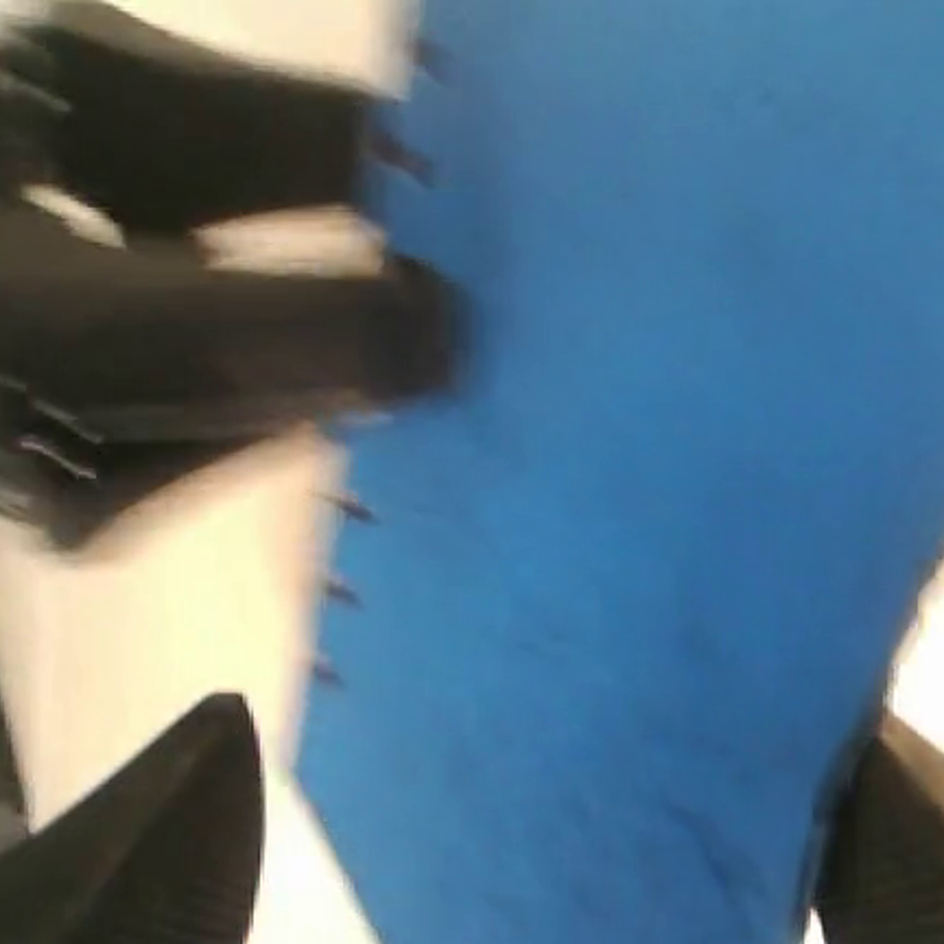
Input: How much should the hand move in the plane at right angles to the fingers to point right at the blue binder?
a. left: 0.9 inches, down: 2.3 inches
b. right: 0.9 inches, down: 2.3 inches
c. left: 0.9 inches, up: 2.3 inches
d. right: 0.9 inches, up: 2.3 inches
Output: d. right: 0.9 inches, up: 2.3 inches
